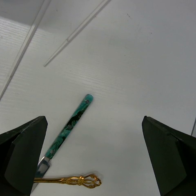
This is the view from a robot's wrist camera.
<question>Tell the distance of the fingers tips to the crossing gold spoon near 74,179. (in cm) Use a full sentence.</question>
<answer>Right now, the crossing gold spoon near 74,179 is 16.0 centimetres from the gripper tips.</answer>
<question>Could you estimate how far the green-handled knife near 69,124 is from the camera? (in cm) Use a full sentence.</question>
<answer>The z-distance from the camera to the green-handled knife near 69,124 is 24.3 centimetres.</answer>
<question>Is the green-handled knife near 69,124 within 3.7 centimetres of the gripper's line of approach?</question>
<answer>No</answer>
